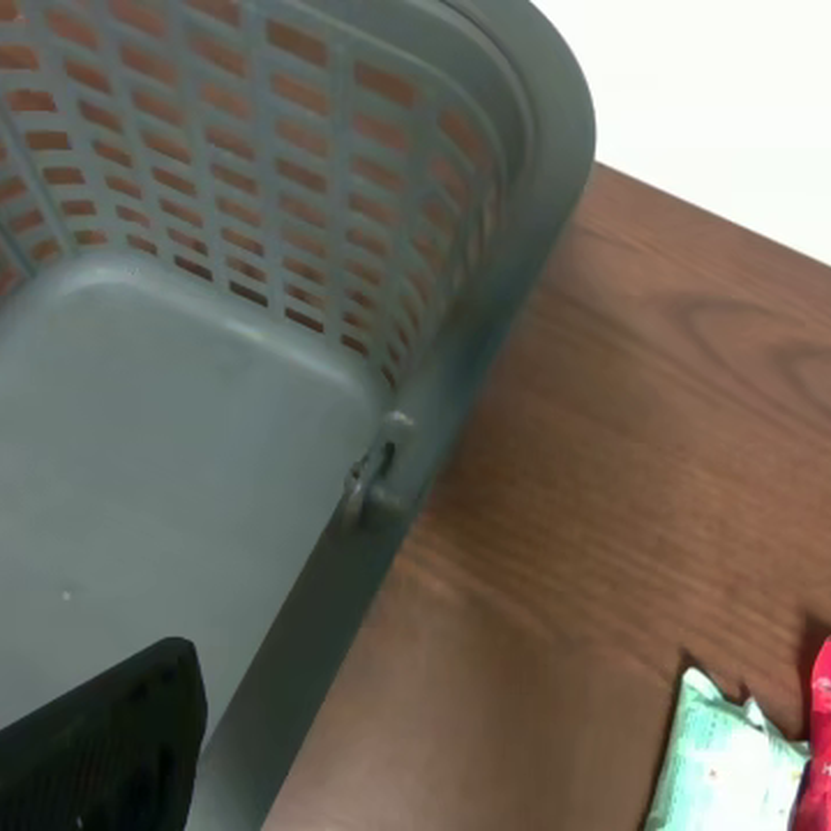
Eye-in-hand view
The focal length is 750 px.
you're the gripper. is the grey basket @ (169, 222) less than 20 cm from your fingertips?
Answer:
No.
